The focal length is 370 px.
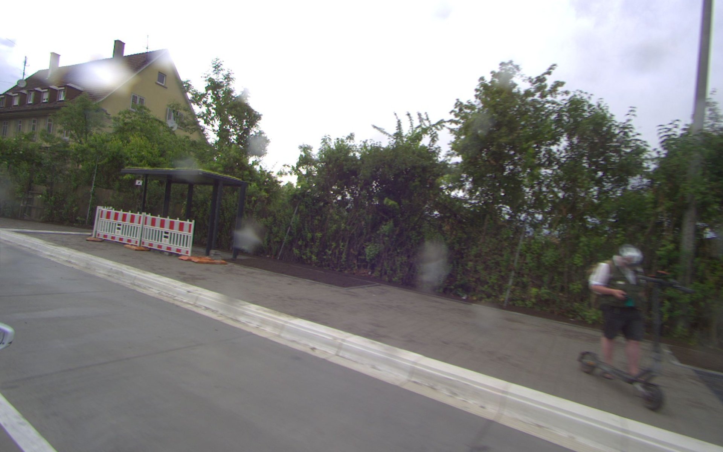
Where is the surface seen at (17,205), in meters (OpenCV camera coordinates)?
(-16.22, -1.36, 17.45)

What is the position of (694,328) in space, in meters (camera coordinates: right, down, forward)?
(6.72, 1.80, 7.52)

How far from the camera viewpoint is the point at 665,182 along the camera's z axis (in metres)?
8.23

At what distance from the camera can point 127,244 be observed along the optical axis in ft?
37.8

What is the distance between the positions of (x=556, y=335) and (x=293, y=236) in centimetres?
909

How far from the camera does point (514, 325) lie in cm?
701

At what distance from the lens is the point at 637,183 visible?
7.72 m

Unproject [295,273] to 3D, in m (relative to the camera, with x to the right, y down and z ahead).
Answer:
(-1.83, 0.97, 10.09)

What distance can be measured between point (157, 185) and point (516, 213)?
53.2 feet

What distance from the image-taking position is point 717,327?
7032 mm

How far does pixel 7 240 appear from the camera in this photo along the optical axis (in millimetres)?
10994

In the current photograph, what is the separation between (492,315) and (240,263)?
7.05m

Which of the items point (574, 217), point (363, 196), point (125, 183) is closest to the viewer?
point (574, 217)

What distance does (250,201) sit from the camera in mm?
14567

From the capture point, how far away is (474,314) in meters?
7.71

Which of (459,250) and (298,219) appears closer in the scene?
(459,250)

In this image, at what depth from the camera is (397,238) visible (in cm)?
1186

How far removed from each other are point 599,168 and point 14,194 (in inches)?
912

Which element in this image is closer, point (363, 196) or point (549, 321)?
point (549, 321)

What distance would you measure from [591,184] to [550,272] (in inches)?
87.9

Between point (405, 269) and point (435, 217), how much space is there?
221 cm

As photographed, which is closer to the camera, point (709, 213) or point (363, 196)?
point (709, 213)

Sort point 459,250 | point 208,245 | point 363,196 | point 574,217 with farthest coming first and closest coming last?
1. point 208,245
2. point 363,196
3. point 459,250
4. point 574,217
